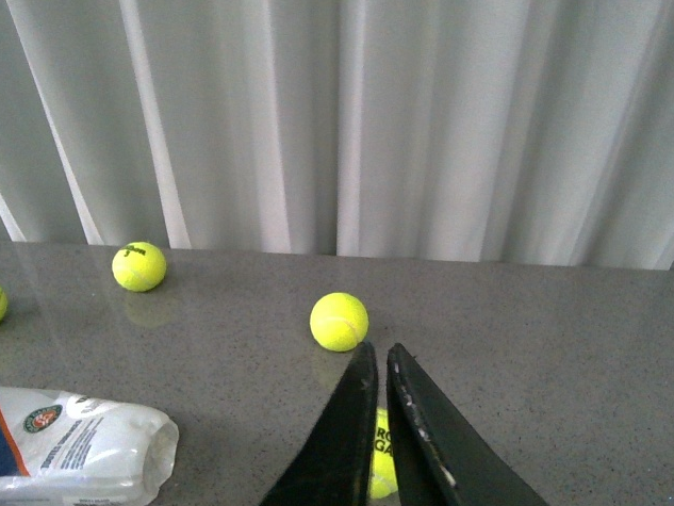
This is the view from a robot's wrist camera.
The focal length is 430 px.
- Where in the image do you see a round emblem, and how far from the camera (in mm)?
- x=43, y=419, 327 mm
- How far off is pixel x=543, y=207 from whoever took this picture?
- 655 mm
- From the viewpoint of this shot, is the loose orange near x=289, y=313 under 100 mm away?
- not in frame
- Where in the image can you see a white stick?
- not in this picture
